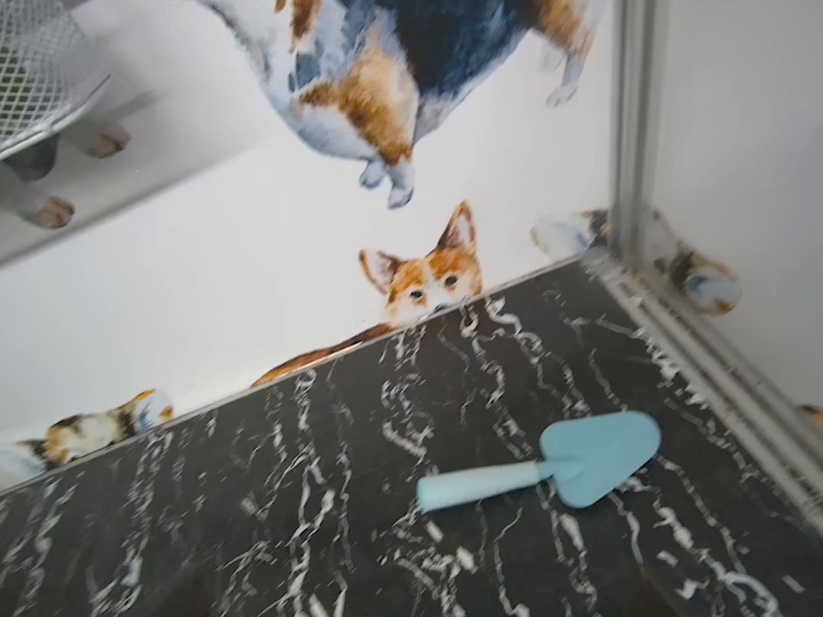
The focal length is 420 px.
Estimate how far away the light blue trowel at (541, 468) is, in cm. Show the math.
Physical span: about 19.2 cm
Opposite edges: (417, 488), (656, 451)
Span in the image = sqrt((656 - 417)^2 + (488 - 451)^2) = 242 px
Distance = focal length * physical span / span in the image = 420 * 19.2 / 242 = 33.3 cm
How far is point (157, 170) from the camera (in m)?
0.409
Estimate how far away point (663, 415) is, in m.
0.362
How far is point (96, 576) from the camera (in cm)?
44.4
